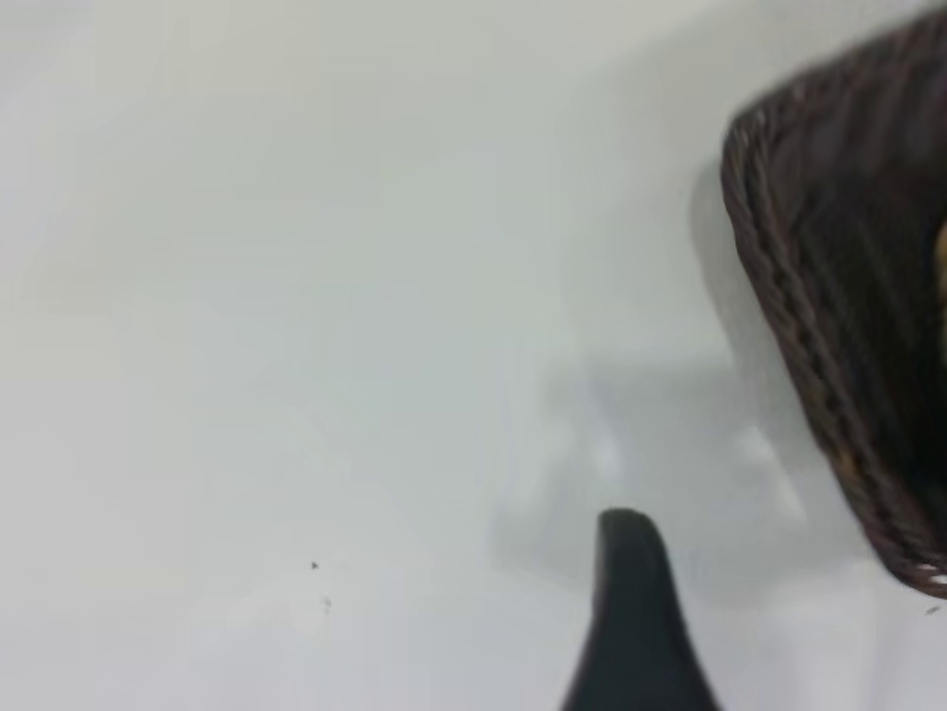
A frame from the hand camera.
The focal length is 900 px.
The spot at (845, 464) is 9 centimetres above the table.
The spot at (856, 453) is 10 centimetres above the table.
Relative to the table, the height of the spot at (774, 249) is 10 centimetres.
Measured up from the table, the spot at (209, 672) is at 0 centimetres.
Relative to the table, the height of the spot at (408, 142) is 0 centimetres.
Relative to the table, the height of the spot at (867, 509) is 10 centimetres.
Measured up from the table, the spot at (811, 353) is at 10 centimetres.
